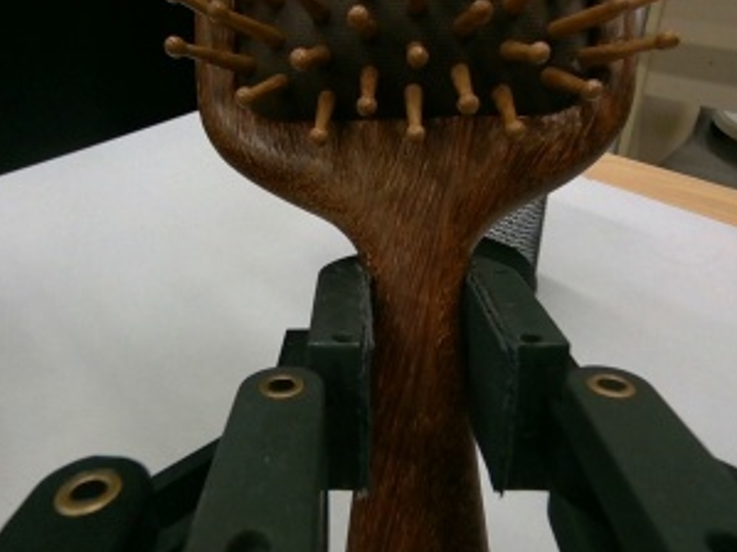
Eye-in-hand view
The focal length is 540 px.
1. What's the additional depth of the surface at 228,338 compared with the surface at 341,112? Answer in a sentence.
Relative to the camera, the surface at 228,338 is deeper than the surface at 341,112 by 22.3 centimeters.
2. please estimate depth for the surface at 299,415
Answer in a sentence.
The surface at 299,415 appears at a camera distance of 6.1 centimeters.
3. What's the camera depth reading for the surface at 20,390? Answer in a sentence.
From the lens, the surface at 20,390 is about 28.2 centimeters away.
4. So how far away from us is the surface at 508,149 in this picture? Answer in a sentence.
The surface at 508,149 sits 8.1 centimeters from the camera.
5. What is the distance between the camera and the surface at 301,119? Answer in a sentence.
From the viewpoint of this photo, the surface at 301,119 is 8.5 centimeters away.
6. So how far away from us is the surface at 634,176 in this picture? Answer in a sentence.
The surface at 634,176 is at a depth of 45.9 centimeters.
